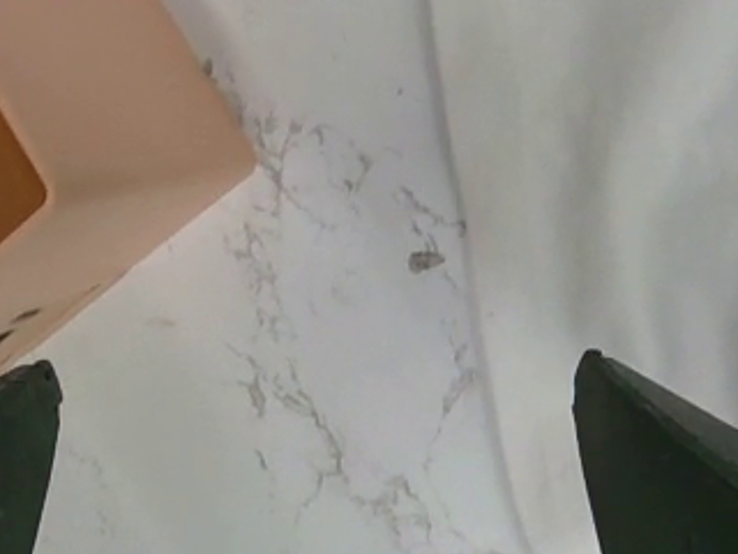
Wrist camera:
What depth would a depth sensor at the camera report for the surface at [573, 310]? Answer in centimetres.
24.1 centimeters.
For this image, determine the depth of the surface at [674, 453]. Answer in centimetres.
10.9 centimeters.
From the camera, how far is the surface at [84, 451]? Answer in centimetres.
31.7 centimeters.
